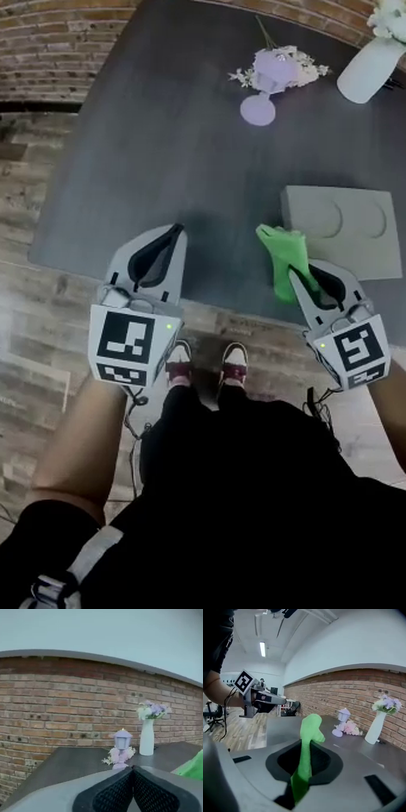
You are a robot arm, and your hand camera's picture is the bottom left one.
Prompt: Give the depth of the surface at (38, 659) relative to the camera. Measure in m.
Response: It's 0.806 m away.

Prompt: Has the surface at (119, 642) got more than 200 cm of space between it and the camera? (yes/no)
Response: No

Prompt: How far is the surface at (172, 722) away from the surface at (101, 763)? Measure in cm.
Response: ~80.6 cm

